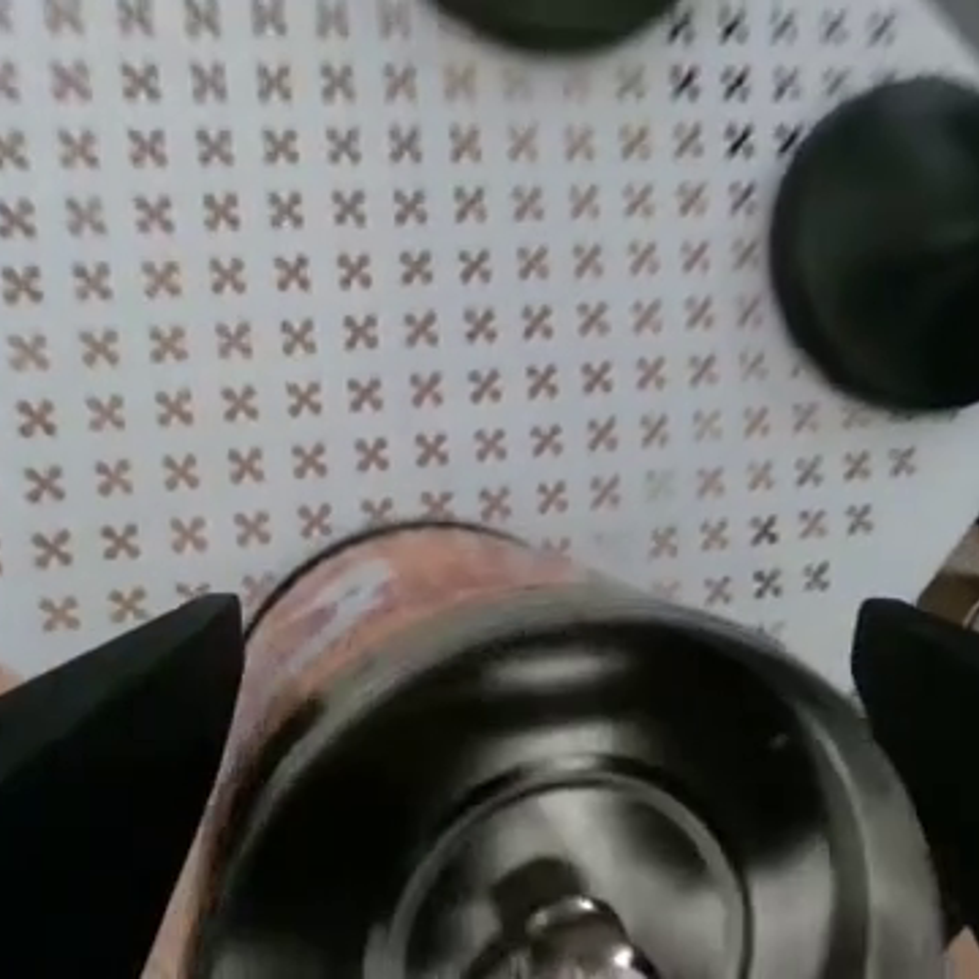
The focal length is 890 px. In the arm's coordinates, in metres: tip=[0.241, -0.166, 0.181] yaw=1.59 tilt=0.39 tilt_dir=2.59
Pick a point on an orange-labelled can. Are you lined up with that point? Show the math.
Orange-labelled can: at (564, 776)
Going straight down, the gripper lands at: (562, 634)
Error right in the picture ≈ -0.007 m
Error up in the picture ≈ -0.010 m
Picture right, in the arm's axes = (cos(yaw), sin(yaw)) = (cos(1.59), sin(1.59)) = (-0.019, 1.000)
Picture up, in the arm's axes = (-sin(yaw), cos(yaw)) = (-1.000, -0.019)
Move = error right × picture right + error up × picture up = -0.007 × (-0.019, 1.000) + (-0.010) × (-1.000, -0.019) = (0.010, -0.007) m
Target = tip + move = (0.241, -0.166) + (0.010, -0.007) = (0.251, -0.173) m
Length of the move = √(0.010² + (-0.007)²) = 0.012 m
Lined up (within 0.02 m)? 0.012 < 0.02, so yes
